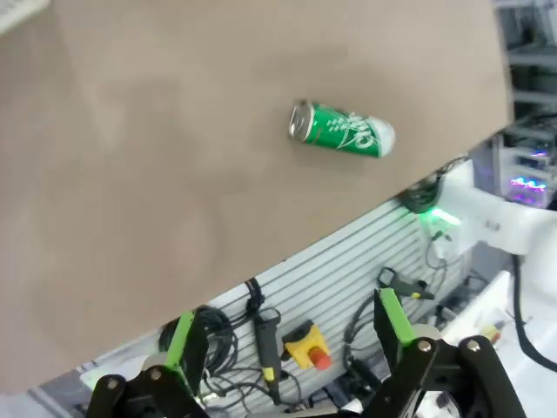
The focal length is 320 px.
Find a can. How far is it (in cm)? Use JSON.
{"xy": [319, 125], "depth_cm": 33.4}
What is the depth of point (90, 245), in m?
0.284
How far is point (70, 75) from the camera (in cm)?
23.3
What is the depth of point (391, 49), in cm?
39.4
